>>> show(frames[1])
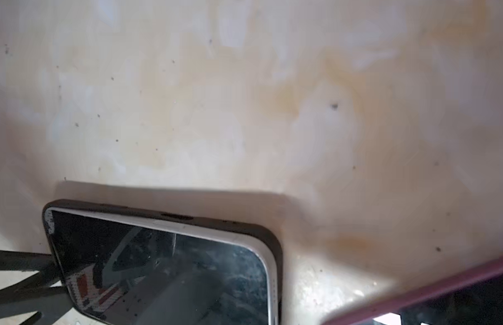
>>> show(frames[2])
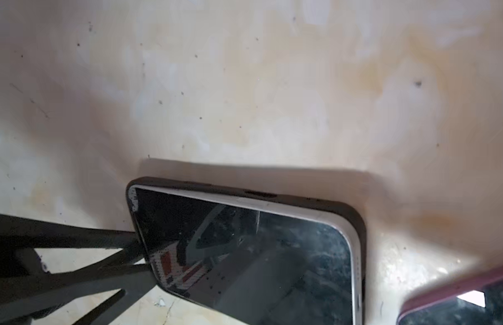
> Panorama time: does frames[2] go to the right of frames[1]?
no
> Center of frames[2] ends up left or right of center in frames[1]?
left
